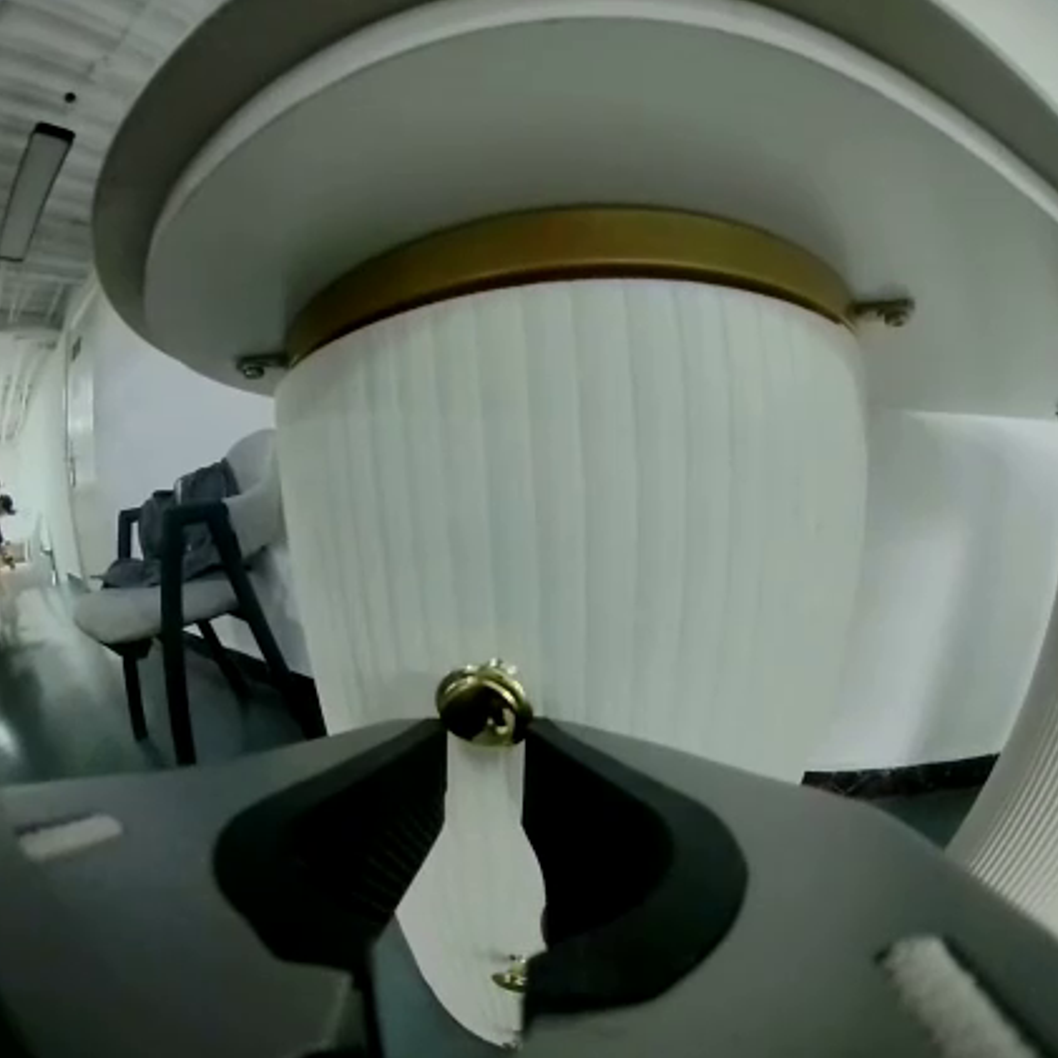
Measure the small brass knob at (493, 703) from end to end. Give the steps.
Actual size ~ 2.8 cm
Opposite edges: (436, 703), (529, 703)
Apparent size = 529 - 436 = 93 px
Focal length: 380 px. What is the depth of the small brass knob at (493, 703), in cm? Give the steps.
Distance from the camera = focal length * actual size / apparent size = 380 * 2.8 / 93 = 11.4 cm
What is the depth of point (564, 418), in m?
0.10
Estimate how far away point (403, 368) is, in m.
0.10
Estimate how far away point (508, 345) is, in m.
0.10
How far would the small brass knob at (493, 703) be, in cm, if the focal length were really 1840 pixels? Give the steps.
Distance from the camera = focal length * actual size / apparent size = 1840 * 2.8 / 93 = 55.4 cm
